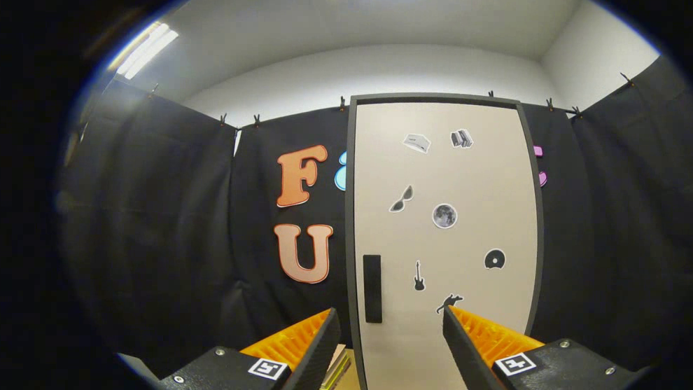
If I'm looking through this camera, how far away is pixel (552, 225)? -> 72.5 cm.
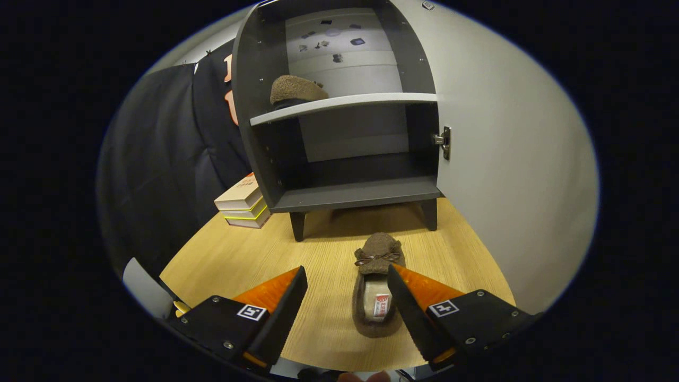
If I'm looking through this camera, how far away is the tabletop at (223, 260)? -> 34.1 cm.
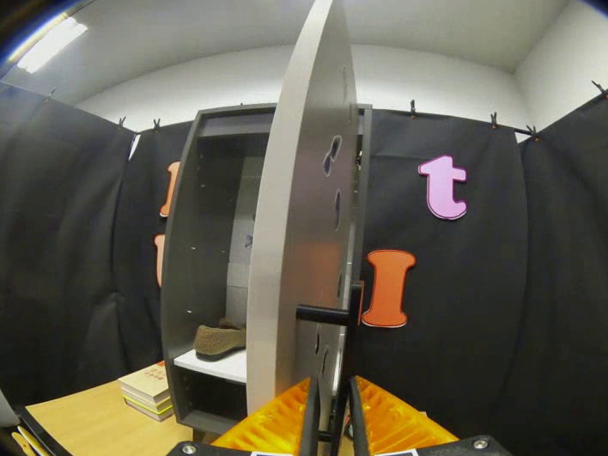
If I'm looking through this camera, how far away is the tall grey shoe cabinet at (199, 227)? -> 62.4 cm.
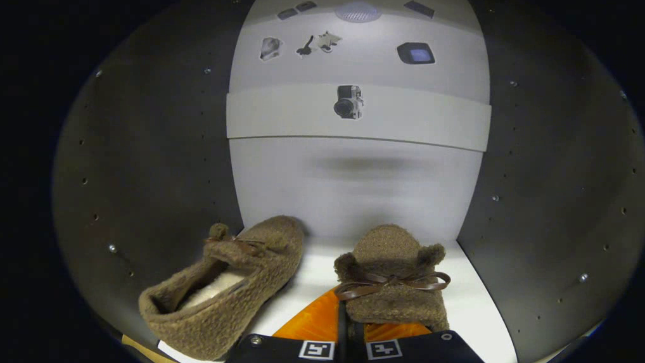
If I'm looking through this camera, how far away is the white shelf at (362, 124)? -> 22.5 cm.
